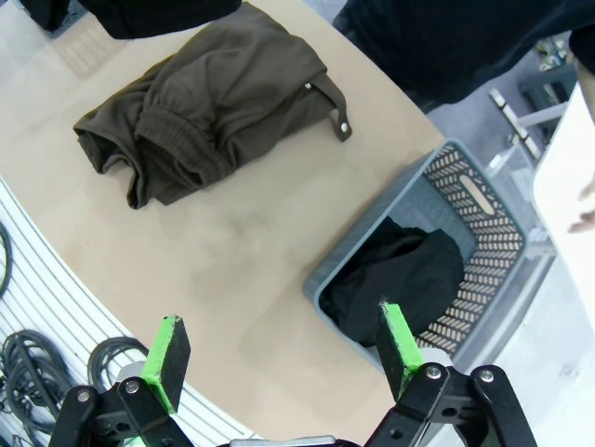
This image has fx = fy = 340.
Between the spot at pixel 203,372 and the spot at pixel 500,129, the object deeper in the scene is the spot at pixel 500,129.
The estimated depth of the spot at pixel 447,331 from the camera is 46.2 cm.
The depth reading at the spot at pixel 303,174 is 50.7 cm.
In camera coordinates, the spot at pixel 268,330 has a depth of 48.8 cm.
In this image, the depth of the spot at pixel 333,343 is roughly 50.7 cm.
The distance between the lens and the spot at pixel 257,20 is 43.7 cm.
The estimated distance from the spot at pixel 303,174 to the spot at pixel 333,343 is 26.4 cm.
